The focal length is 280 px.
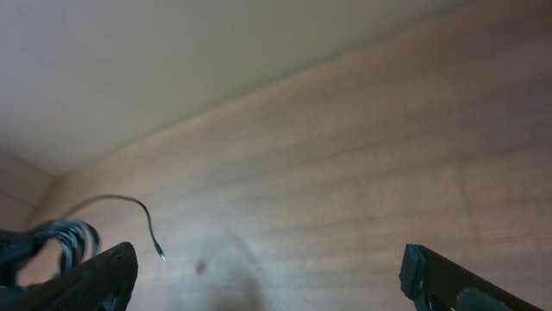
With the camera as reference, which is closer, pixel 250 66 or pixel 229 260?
pixel 229 260

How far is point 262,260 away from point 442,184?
23.2 cm

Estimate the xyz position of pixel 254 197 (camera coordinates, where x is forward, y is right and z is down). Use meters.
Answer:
(0.434, -0.030, 0.066)

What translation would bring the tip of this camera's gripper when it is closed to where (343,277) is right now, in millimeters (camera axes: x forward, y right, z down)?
(206, 77, 98)

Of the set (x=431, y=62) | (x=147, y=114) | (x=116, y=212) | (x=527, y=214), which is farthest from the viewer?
(x=147, y=114)

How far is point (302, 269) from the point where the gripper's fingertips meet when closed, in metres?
0.26

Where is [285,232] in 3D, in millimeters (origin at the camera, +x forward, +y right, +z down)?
(370, 17, 103)

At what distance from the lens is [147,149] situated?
713 millimetres

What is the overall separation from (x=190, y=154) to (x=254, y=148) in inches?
6.79

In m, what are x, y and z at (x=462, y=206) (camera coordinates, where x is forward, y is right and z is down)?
(0.283, 0.194, 0.052)

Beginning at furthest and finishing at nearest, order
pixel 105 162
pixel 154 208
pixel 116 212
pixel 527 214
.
1. pixel 105 162
2. pixel 116 212
3. pixel 154 208
4. pixel 527 214

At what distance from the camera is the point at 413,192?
1.036 ft

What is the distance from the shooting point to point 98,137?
772 mm

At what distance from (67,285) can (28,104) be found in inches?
33.60

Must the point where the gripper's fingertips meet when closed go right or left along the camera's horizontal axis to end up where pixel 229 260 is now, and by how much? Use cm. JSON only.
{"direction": "left", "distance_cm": 6.0}

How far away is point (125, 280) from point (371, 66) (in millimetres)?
479

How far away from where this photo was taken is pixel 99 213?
2.115ft

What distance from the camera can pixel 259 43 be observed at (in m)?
0.54

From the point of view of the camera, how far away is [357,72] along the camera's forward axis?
0.48 m

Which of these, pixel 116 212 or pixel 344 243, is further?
pixel 116 212

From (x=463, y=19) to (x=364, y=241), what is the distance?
1.242 ft

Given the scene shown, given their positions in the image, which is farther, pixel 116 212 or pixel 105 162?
pixel 105 162

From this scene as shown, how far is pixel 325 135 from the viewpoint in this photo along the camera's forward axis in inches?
17.05

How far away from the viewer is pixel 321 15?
49.0 cm

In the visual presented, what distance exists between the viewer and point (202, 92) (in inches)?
25.04

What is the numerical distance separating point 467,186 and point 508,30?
0.25m

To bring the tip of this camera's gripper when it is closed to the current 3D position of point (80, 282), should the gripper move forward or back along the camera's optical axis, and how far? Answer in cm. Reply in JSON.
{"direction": "back", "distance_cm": 2.7}
